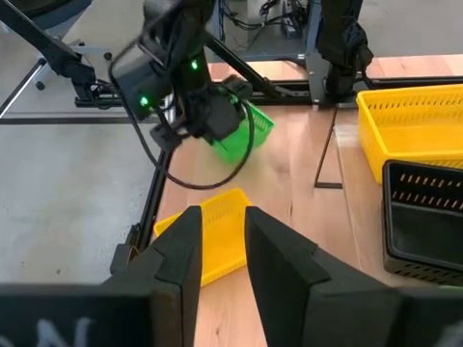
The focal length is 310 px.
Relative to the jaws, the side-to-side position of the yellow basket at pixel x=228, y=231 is 5.1cm right.
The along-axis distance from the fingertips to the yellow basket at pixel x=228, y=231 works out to 36.4cm.
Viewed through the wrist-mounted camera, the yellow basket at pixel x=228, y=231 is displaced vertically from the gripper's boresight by 22.5cm down.
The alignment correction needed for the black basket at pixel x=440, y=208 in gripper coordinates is 26.2cm right and 10.1cm down.
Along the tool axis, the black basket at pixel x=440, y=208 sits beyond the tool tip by 20.7cm.
